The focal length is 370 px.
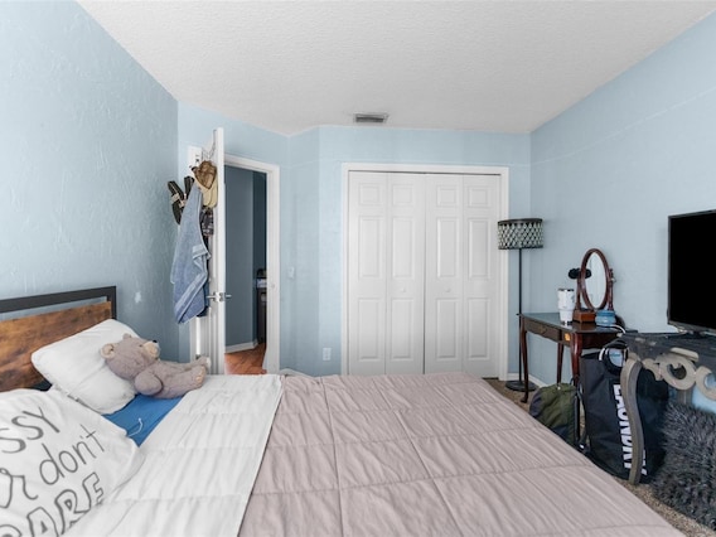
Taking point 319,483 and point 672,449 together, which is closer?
point 319,483

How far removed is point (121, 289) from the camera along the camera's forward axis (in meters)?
2.24

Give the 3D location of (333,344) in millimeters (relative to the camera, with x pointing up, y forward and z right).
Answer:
(-740, 3559, -238)

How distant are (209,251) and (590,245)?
283 centimetres

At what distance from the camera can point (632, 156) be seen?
2.40 metres

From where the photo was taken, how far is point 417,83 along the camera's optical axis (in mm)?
2638

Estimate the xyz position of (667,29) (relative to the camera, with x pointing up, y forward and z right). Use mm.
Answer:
(1327, 2007, 1718)

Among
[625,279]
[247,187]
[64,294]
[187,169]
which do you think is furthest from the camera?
[247,187]

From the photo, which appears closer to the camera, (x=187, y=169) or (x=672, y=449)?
(x=672, y=449)

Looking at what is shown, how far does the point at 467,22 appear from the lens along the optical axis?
6.40 ft

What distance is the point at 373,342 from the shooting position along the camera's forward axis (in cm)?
360

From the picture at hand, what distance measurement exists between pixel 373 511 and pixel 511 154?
358cm

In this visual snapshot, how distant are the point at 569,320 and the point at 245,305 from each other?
12.7 ft

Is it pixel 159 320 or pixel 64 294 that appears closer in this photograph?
pixel 64 294

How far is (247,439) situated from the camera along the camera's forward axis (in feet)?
4.17

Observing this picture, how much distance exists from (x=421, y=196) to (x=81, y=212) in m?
2.72

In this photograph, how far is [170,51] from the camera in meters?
2.26

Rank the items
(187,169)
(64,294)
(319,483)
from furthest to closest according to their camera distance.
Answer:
(187,169) > (64,294) > (319,483)

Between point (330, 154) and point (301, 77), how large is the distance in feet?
3.23

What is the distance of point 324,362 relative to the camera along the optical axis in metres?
3.55

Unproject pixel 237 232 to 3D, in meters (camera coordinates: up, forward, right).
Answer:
(0.48, 4.86, -1.59)

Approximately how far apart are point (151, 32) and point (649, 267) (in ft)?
10.7

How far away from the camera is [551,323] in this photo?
2.63 metres
